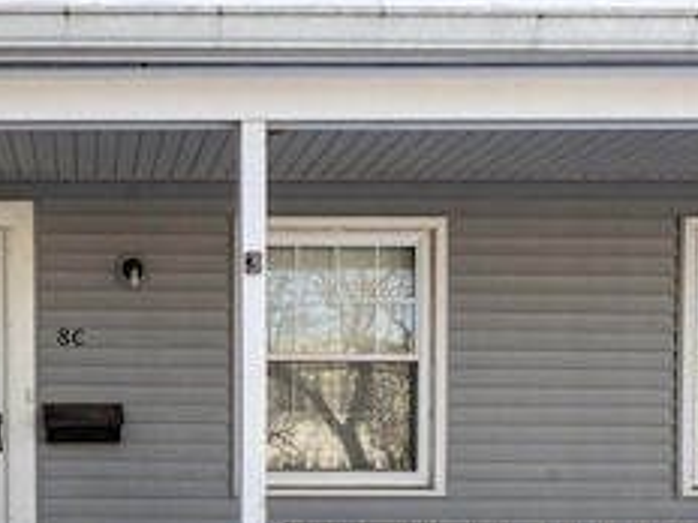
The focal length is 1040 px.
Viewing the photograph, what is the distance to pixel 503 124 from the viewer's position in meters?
3.89

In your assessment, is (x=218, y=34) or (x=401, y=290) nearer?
(x=218, y=34)

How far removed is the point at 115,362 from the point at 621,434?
2507mm

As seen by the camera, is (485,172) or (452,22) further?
(485,172)

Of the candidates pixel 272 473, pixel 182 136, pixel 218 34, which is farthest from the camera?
pixel 272 473

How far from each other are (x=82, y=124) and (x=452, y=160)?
1.89 meters

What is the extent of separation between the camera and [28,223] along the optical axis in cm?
486

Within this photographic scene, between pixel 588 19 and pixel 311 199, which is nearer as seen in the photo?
pixel 588 19

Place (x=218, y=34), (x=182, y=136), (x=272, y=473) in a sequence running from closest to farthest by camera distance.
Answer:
(x=218, y=34), (x=182, y=136), (x=272, y=473)

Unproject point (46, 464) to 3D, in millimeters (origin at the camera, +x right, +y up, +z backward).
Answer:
(-1445, -970, -4805)

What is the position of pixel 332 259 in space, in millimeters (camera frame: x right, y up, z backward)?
(-97, 1, -5305)

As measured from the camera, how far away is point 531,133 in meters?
4.35

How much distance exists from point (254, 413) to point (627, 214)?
2.64m

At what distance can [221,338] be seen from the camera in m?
5.06

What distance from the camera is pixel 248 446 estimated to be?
3.57 m

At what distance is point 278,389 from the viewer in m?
5.21

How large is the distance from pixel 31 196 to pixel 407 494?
91.8 inches

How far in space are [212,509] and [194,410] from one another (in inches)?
19.5

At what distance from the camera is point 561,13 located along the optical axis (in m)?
3.68

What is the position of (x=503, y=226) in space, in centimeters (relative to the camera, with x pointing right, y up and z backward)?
(72, 15, -542)

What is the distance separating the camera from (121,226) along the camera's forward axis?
499cm

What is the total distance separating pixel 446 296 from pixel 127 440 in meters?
1.71

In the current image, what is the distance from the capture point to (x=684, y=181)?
556 cm
